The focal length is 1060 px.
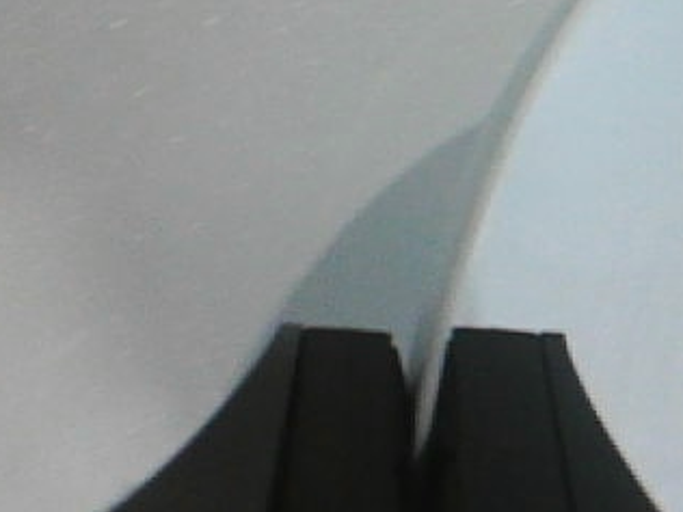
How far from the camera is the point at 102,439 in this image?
17.2 centimetres

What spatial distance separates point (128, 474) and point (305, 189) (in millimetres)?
53

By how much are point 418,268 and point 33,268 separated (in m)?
0.064

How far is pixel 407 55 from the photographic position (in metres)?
0.182

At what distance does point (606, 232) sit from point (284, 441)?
2.51 inches

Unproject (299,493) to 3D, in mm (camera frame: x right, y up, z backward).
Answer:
(-3, -19, -88)

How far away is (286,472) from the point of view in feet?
0.298

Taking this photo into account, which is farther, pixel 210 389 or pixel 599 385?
pixel 210 389

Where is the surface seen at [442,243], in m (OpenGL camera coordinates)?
(0.018, 0.002, -0.189)

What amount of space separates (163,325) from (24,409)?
0.077 feet

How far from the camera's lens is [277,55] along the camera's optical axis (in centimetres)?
17.3

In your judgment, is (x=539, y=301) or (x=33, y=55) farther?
(x=33, y=55)

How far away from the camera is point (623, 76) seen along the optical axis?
0.135 m

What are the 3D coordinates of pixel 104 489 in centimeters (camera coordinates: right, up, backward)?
(-3.7, -3.6, -17.3)

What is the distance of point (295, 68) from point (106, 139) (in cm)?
3.2

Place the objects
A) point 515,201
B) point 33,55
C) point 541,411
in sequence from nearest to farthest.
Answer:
point 541,411 → point 515,201 → point 33,55

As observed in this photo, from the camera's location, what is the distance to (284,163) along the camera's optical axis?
0.176m

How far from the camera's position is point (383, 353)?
4.36 inches

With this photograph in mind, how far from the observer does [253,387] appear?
0.103 m

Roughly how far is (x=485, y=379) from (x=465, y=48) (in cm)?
9.5

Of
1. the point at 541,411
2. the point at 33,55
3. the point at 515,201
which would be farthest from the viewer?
the point at 33,55

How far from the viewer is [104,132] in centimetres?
16.5

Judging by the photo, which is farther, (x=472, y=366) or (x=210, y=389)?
(x=210, y=389)
